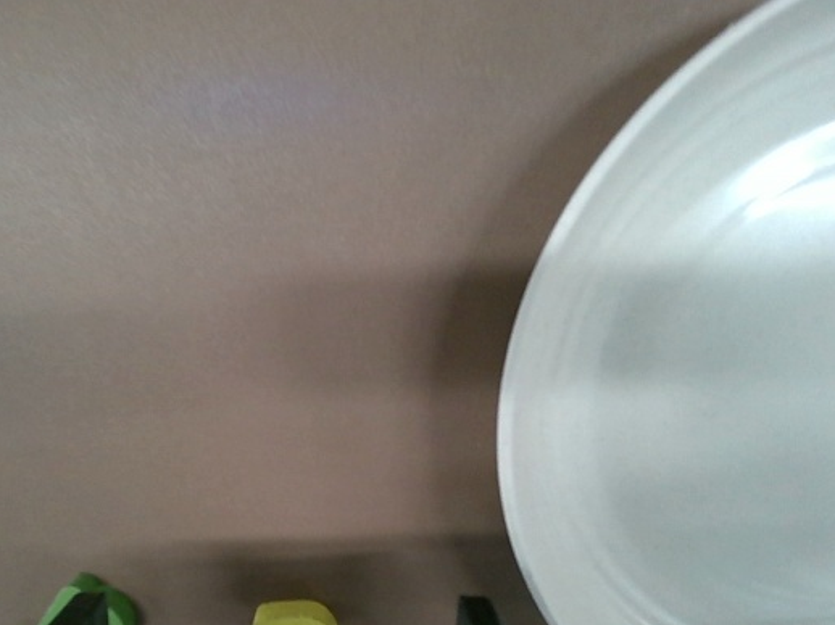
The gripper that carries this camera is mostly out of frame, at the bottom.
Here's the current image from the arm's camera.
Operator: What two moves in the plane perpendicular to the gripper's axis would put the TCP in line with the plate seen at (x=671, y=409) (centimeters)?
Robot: 9.9 centimetres right, 5.4 centimetres up.
